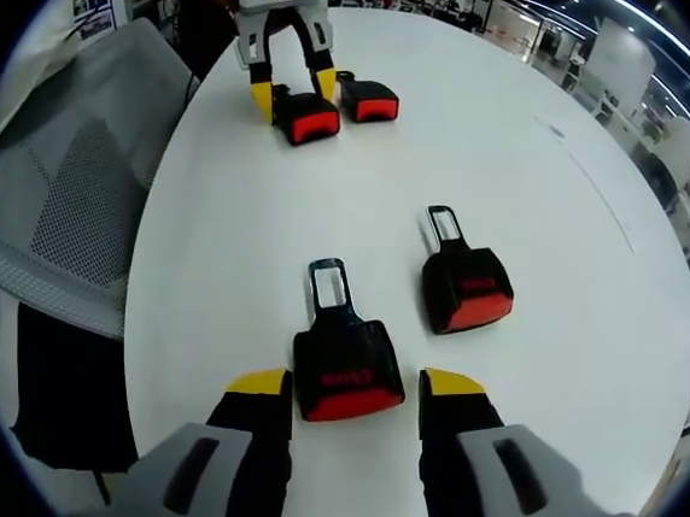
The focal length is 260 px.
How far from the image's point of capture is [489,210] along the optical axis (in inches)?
8.12

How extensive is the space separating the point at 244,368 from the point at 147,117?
34.8 cm

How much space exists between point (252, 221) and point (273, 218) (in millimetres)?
16

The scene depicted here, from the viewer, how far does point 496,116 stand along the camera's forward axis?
11.93 inches

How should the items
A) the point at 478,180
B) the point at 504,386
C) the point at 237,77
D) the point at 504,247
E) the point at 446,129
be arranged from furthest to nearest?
the point at 237,77 > the point at 446,129 > the point at 478,180 > the point at 504,247 > the point at 504,386

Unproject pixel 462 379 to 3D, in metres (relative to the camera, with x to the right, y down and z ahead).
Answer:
(0.049, 0.050, 0.090)

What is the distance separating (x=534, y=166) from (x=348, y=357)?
340 millimetres

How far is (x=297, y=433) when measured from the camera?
0.373ft

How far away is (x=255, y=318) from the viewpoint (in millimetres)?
146

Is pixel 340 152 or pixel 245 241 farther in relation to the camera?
pixel 340 152

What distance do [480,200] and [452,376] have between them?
17.8cm

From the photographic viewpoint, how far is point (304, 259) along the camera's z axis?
16.9 centimetres

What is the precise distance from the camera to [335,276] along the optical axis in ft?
0.51

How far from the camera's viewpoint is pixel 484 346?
0.14m

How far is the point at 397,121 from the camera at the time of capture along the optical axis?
0.27 meters

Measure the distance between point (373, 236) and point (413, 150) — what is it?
12.4 cm

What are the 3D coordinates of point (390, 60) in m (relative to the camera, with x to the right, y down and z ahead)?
(0.089, -0.391, 0.387)

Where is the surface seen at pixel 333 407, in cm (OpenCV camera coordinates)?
(-0.5, 7.1, 10.6)

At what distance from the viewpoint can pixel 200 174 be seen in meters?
0.21

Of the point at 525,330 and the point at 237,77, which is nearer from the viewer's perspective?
the point at 525,330

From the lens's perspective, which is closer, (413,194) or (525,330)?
(525,330)

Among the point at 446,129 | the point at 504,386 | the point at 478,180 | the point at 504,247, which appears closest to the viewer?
the point at 504,386

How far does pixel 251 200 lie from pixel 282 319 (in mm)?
102
